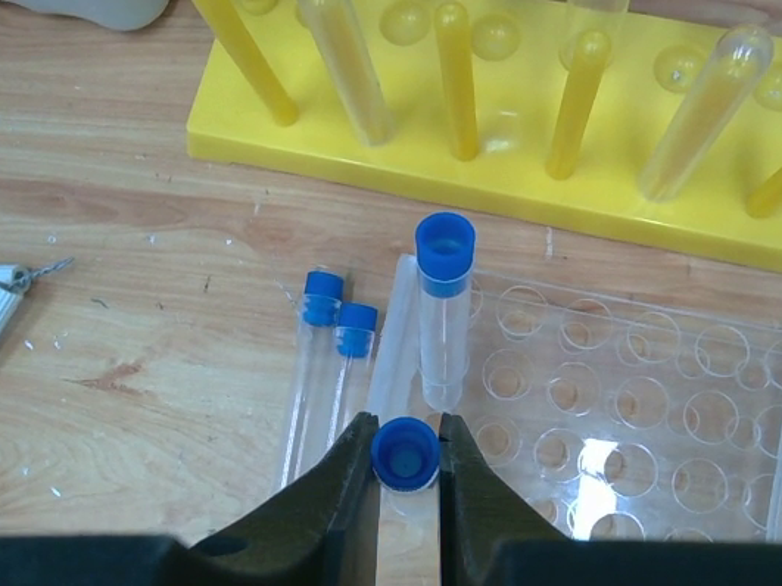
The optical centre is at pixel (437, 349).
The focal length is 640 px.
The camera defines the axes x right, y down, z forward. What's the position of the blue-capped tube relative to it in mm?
(-6, 20, 122)
